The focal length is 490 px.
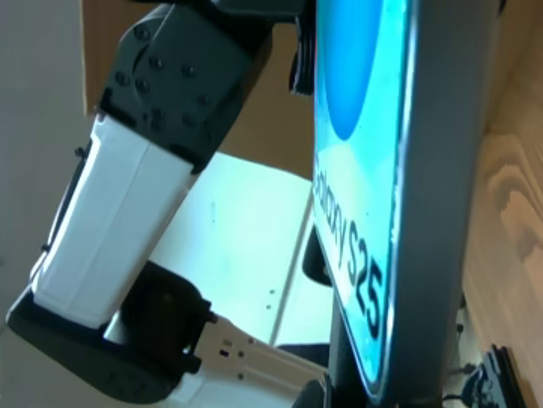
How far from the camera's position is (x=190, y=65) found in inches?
8.67

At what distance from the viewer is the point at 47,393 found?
356.6cm

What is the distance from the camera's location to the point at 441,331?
0.151 feet

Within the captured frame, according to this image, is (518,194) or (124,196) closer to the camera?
(124,196)

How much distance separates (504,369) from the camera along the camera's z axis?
1.721 feet

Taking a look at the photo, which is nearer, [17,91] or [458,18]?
[458,18]

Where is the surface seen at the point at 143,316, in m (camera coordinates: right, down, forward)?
(-0.093, 0.084, 0.377)

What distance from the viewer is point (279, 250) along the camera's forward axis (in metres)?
2.928

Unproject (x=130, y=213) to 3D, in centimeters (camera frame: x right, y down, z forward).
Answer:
(-7.7, 0.5, 28.5)

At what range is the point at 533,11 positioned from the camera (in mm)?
721

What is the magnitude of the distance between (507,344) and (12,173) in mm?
2829

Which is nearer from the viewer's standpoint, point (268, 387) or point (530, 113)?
point (268, 387)

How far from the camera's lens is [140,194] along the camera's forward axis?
0.274 meters

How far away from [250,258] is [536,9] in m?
2.402

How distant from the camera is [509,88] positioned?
29.90 inches

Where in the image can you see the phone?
(366, 148)

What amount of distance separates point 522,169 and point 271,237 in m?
2.303

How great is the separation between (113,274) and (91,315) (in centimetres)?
4.5
